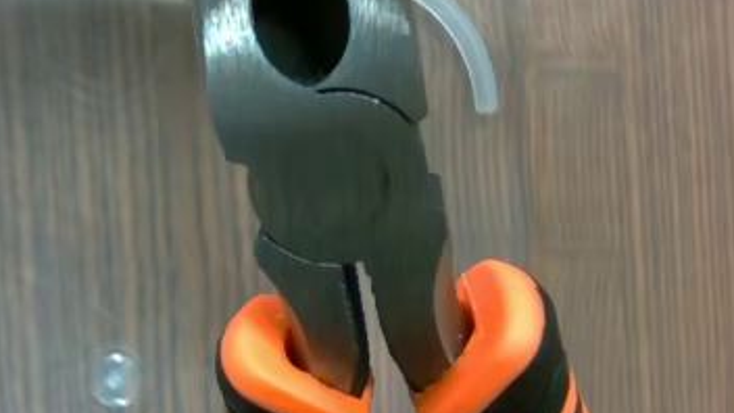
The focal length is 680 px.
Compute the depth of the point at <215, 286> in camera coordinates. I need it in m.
0.123 m
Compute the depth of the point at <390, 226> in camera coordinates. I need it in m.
0.069 m
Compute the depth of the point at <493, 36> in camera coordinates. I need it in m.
0.140 m
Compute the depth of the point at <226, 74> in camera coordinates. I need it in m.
0.065 m
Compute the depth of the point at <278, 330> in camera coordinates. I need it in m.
0.073 m
